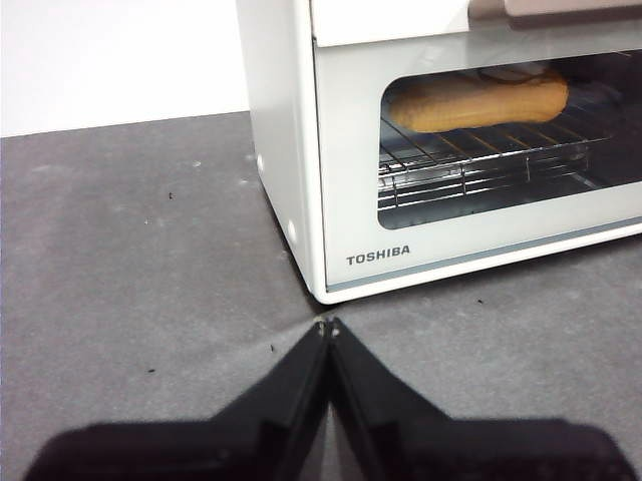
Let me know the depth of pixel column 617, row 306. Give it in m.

0.301 m.

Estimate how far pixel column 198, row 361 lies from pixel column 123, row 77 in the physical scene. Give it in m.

0.520 m.

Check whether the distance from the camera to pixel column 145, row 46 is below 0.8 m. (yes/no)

Yes.

